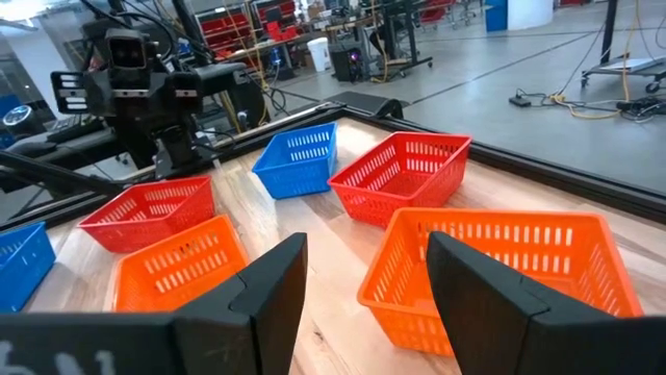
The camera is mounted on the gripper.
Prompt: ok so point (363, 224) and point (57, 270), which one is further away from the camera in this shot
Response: point (57, 270)

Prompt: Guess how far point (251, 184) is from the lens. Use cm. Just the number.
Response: 63.3

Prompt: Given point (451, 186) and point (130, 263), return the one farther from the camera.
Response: point (451, 186)

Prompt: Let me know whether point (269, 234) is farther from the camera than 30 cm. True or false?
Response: true

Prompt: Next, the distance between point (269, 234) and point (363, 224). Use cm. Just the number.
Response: 13.3

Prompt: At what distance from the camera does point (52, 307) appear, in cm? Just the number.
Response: 42.4

